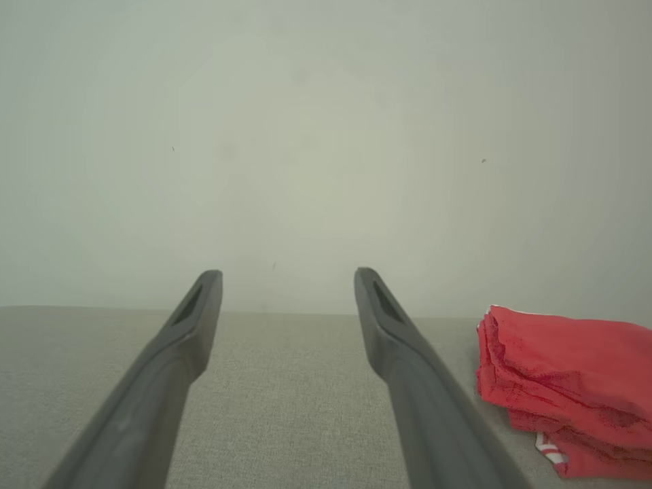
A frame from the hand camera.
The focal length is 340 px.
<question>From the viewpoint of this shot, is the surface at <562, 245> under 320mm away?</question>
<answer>No.</answer>
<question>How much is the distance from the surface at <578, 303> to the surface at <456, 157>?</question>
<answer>~303mm.</answer>
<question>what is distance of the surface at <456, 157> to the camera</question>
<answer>~467mm.</answer>
